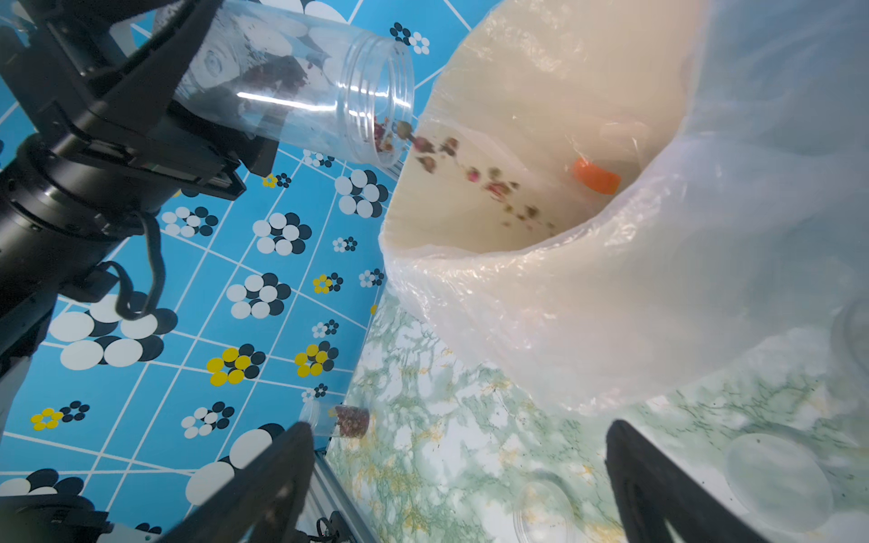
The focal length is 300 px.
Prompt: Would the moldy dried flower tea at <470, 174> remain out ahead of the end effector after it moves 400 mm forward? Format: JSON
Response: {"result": false}

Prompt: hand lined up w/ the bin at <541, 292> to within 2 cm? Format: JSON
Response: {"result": false}

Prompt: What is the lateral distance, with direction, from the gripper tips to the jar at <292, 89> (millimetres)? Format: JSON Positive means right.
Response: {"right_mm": -91}

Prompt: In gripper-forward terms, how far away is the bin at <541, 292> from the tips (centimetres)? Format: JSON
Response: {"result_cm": 4.3}

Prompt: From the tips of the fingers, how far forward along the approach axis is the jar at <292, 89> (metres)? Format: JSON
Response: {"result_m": 0.129}

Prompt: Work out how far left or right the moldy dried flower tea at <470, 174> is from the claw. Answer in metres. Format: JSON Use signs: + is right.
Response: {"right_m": 0.015}

